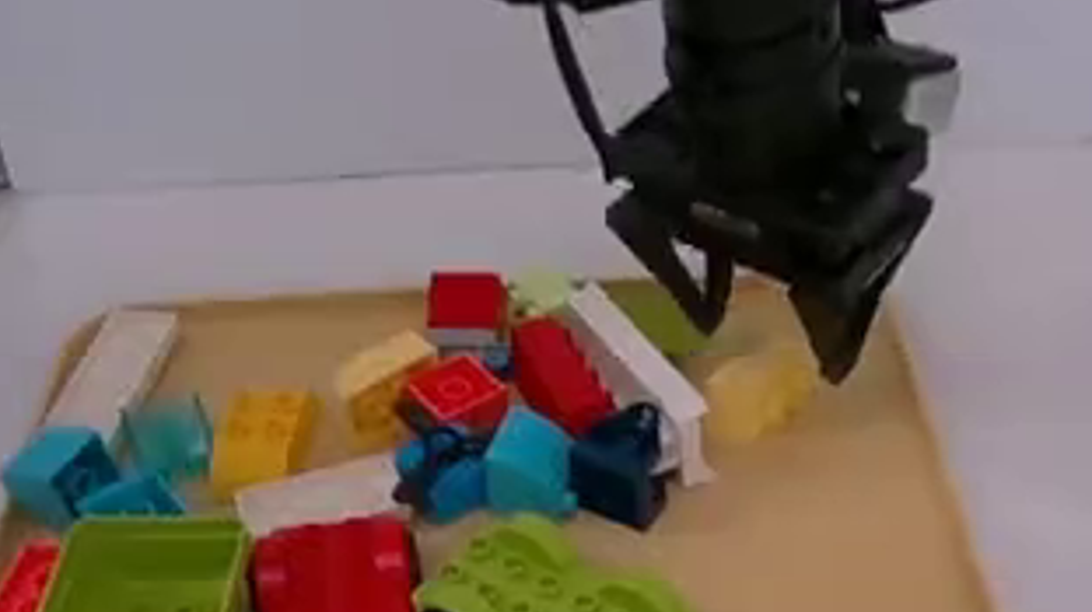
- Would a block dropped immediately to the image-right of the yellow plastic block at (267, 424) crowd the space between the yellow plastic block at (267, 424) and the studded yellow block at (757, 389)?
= yes
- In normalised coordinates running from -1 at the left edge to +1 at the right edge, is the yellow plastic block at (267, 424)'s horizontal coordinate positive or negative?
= negative
